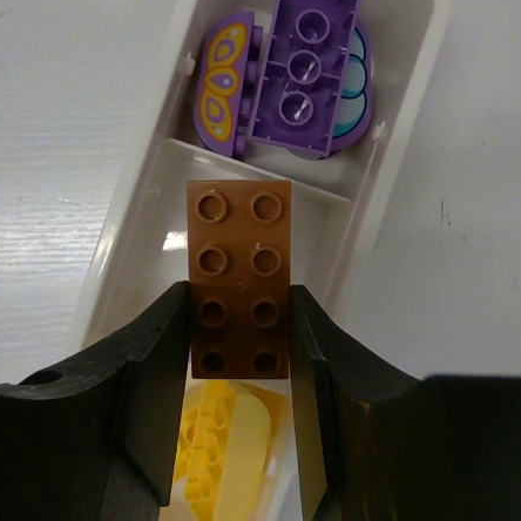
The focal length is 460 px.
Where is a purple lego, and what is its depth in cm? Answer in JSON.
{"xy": [298, 93], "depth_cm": 17.1}
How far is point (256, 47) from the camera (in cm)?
19.7
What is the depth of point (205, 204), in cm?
13.3
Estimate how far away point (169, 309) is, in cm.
11.7
